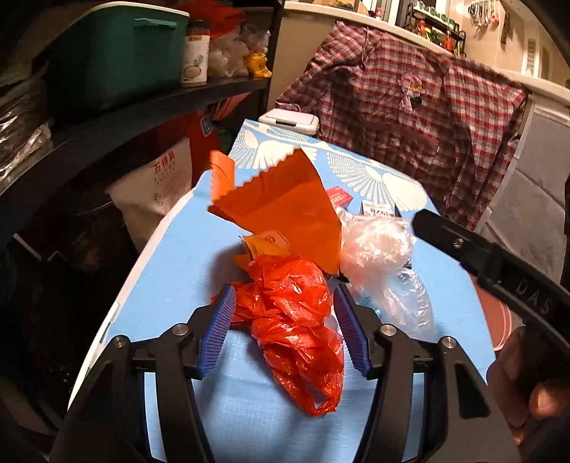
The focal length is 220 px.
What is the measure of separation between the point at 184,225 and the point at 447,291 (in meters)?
0.368

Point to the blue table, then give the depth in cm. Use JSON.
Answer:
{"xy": [185, 285], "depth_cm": 20.1}

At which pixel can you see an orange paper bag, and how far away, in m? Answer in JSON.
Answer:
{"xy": [281, 210], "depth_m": 0.132}

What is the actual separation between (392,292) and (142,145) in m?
0.473

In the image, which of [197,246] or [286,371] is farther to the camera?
[197,246]

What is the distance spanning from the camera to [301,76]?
66.3 centimetres

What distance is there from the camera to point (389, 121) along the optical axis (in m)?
0.658

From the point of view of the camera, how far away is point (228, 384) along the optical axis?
14.0 centimetres

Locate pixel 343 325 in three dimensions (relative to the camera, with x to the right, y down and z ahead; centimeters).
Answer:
(2.7, 4.4, 9.4)

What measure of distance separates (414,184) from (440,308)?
0.385m

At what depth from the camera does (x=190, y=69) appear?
30.8 cm

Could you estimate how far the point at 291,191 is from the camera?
0.394 feet

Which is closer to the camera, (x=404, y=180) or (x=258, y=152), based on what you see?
(x=258, y=152)

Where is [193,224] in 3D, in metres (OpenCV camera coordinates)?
(-0.116, -0.010, 0.261)

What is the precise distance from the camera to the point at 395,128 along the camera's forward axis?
652 mm

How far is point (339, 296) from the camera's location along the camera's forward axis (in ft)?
0.341

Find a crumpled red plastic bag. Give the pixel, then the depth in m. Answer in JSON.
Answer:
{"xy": [292, 313], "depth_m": 0.129}

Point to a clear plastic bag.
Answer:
(377,249)

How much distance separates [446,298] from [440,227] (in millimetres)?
201

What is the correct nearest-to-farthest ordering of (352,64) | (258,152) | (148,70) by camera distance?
1. (148,70)
2. (258,152)
3. (352,64)

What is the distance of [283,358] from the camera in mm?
130
